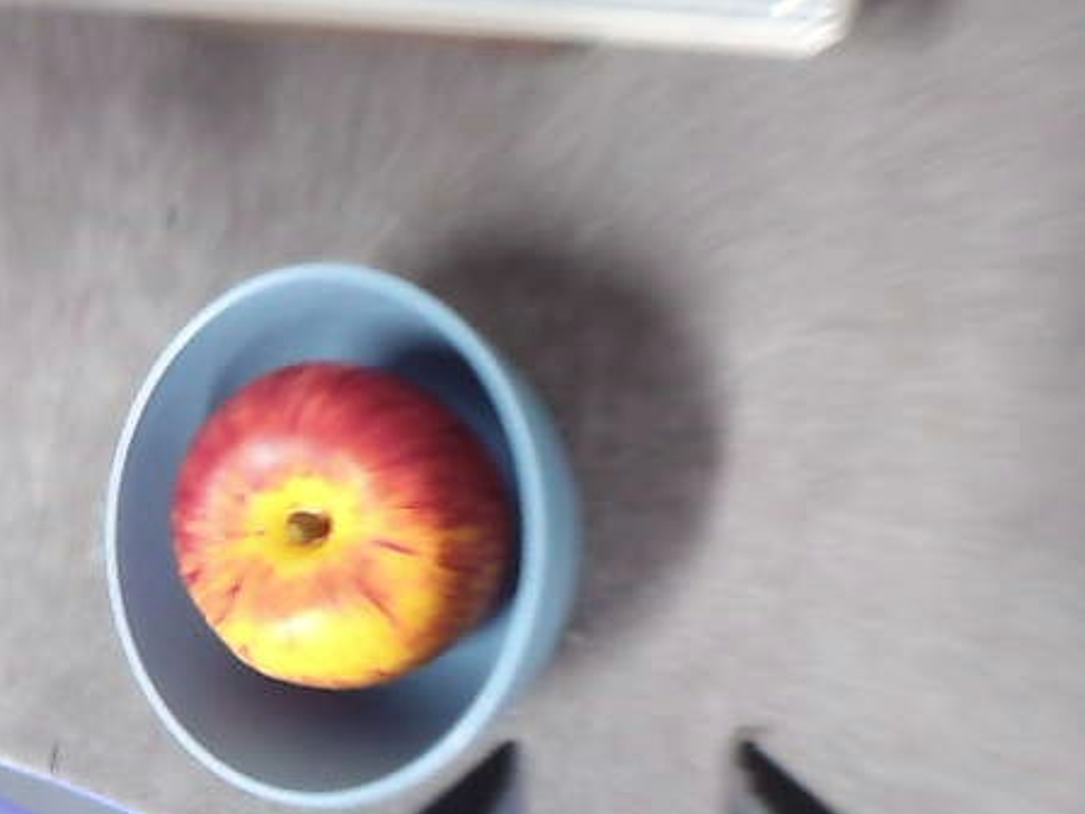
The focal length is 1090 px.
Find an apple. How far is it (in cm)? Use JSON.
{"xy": [340, 509], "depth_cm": 23.6}
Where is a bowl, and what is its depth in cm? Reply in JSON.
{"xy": [313, 747], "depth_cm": 26.6}
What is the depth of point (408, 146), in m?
0.30
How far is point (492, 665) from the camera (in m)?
0.27
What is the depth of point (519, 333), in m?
0.29
